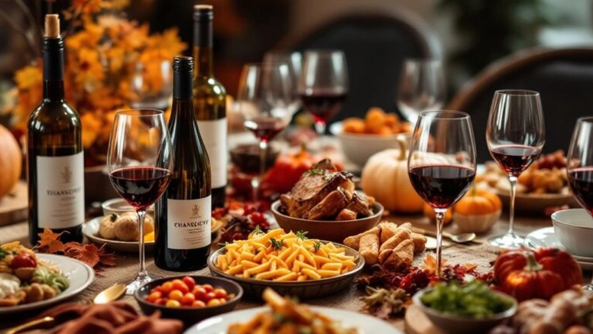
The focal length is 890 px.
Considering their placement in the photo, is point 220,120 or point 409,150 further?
point 220,120

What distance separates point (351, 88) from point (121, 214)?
5.88 ft

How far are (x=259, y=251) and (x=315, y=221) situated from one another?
0.21 meters

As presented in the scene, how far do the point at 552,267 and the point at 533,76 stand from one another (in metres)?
1.44

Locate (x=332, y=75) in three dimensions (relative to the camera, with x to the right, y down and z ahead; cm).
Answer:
(10, -25, 242)

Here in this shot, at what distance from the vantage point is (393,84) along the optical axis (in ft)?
10.7

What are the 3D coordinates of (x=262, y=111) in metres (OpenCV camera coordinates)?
(-0.08, -0.12, 2.00)

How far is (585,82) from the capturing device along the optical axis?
8.37 feet

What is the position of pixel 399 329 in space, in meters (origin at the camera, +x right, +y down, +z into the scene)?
(0.14, 0.22, 1.23)

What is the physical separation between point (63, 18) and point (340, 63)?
74cm

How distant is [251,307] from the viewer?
1.33 meters

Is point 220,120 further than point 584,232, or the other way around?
point 220,120

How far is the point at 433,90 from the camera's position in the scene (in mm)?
2430

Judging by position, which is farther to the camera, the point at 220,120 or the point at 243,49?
the point at 243,49

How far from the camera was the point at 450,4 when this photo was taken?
14.7ft

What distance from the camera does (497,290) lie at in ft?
4.36

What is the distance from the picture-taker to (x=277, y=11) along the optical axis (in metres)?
5.25

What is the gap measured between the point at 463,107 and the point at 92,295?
5.21 ft

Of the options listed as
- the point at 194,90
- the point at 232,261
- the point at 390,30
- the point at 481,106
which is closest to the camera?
the point at 232,261

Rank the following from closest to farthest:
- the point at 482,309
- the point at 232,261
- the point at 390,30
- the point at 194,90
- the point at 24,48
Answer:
1. the point at 482,309
2. the point at 232,261
3. the point at 194,90
4. the point at 390,30
5. the point at 24,48

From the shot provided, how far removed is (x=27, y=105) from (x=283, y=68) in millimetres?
584

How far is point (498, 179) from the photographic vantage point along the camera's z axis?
1966mm

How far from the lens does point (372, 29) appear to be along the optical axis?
3344 millimetres
